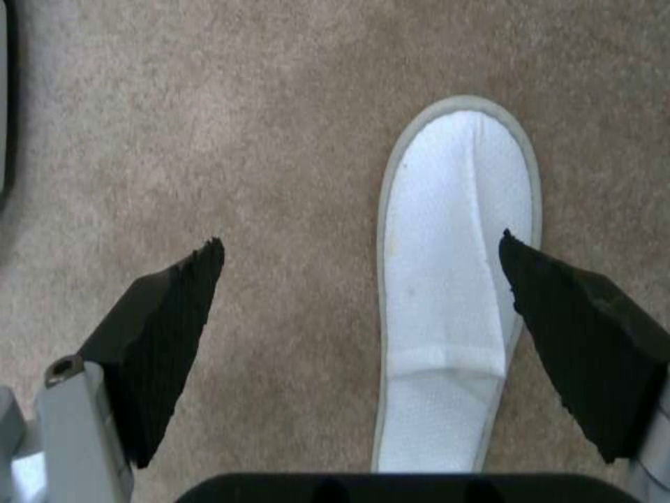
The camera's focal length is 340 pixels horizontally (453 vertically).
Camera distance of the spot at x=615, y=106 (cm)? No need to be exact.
Around 22 cm.
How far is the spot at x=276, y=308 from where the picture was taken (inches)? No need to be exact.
Its depth is about 12 in.
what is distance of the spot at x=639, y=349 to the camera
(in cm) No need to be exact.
That's 7 cm.
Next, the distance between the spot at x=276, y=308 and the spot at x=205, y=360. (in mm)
About 93 mm apart.
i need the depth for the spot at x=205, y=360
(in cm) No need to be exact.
The depth is 34 cm.
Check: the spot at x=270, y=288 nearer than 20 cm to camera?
nope
